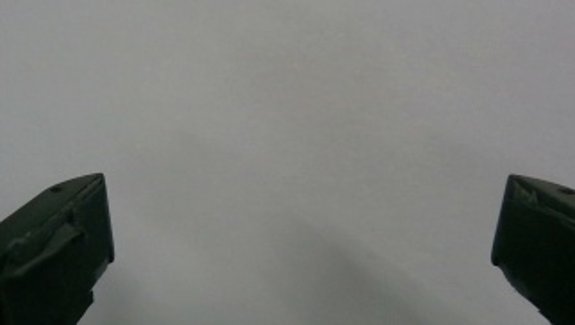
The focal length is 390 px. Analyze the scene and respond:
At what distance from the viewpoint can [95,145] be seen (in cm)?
16.0

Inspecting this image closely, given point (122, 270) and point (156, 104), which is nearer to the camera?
point (122, 270)

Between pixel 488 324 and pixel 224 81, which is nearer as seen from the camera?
pixel 488 324

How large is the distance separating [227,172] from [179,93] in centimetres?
4.3

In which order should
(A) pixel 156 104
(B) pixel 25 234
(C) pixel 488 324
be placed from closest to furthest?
(B) pixel 25 234 < (C) pixel 488 324 < (A) pixel 156 104

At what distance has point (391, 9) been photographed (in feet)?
0.610

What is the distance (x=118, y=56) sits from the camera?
0.175 m

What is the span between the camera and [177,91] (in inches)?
6.65

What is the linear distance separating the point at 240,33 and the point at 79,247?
134 millimetres

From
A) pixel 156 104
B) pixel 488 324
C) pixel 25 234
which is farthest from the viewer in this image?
pixel 156 104

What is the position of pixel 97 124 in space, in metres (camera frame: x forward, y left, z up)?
(0.163, 0.083, 0.017)

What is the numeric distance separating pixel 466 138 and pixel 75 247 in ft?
0.490

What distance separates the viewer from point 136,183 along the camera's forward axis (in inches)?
6.09

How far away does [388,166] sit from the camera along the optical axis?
15.9cm

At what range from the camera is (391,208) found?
15.4cm

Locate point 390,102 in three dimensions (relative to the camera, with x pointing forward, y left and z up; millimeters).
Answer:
(169, -44, 25)

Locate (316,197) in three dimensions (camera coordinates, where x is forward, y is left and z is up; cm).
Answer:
(15.4, -1.1, -1.4)

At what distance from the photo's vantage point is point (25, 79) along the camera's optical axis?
0.558ft

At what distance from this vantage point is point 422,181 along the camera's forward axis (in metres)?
0.158

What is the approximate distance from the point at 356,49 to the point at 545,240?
0.404 ft

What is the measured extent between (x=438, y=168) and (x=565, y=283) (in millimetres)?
90

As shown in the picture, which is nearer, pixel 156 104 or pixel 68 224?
pixel 68 224

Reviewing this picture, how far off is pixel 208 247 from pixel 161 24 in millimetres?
108
